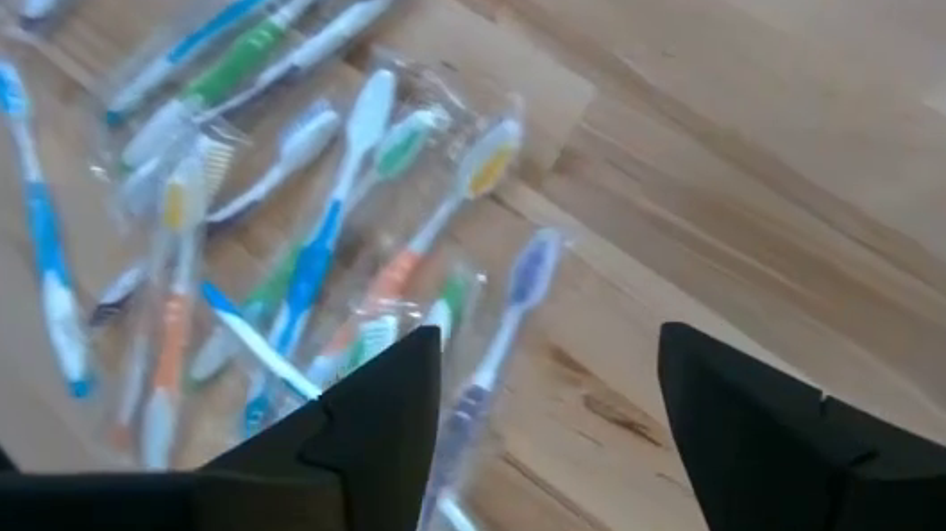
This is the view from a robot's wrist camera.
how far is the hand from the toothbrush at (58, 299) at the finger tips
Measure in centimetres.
My estimate: 32.0cm.
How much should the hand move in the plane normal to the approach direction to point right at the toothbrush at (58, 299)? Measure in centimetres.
Move the gripper 25.1cm to the left and 8.0cm down.
